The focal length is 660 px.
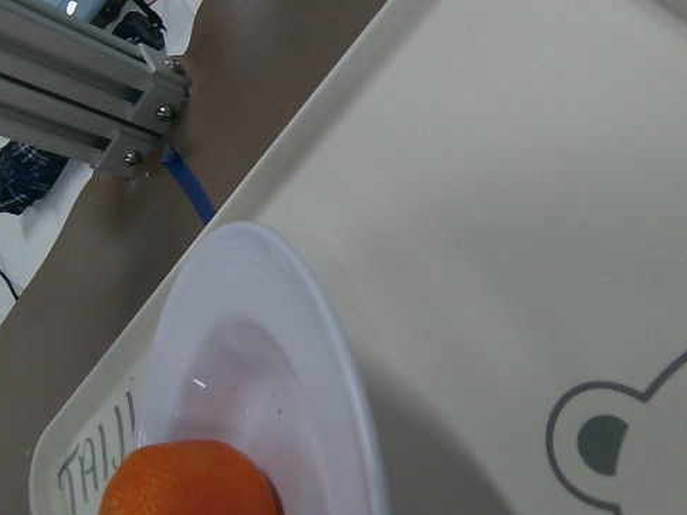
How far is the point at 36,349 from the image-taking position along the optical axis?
1.315 ft

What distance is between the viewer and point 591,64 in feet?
0.676

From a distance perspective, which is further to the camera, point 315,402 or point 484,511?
point 484,511

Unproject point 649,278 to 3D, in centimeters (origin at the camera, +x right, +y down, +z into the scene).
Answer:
(8.4, 0.6, 18.6)

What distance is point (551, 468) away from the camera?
0.636 feet

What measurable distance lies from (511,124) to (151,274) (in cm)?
19.9

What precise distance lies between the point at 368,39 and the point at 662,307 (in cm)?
14.4

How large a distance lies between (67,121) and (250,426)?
0.184 metres

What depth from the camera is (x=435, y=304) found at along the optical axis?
0.225m

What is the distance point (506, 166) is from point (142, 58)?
20.3 centimetres

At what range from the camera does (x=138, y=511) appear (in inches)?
7.70

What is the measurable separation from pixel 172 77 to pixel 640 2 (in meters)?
0.219

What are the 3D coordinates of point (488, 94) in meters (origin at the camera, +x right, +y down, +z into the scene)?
(0.049, -0.055, 0.226)

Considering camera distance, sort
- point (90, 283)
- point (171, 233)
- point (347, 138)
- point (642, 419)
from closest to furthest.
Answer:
point (642, 419) < point (347, 138) < point (171, 233) < point (90, 283)

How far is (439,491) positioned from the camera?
0.214 metres

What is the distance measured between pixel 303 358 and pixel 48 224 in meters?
0.362

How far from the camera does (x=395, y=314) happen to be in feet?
0.770

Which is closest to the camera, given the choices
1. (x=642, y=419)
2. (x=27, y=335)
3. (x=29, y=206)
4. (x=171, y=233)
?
(x=642, y=419)

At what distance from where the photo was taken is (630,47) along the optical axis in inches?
7.87

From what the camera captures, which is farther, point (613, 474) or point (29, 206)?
point (29, 206)

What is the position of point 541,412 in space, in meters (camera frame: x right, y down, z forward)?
(0.058, 0.046, 0.198)

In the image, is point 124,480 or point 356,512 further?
point 124,480

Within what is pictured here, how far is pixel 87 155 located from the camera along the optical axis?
334 mm
